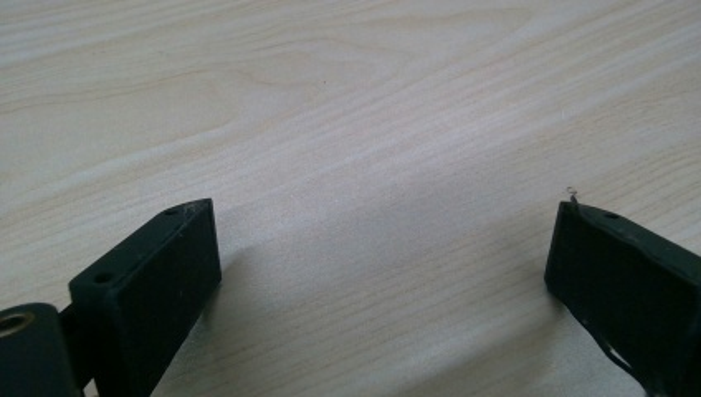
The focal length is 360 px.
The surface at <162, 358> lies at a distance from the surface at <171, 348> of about 0.3 cm.
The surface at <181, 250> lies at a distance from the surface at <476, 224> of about 7.9 cm.
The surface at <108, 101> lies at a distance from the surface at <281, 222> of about 8.2 cm.
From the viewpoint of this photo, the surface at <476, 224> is 10.6 cm away.
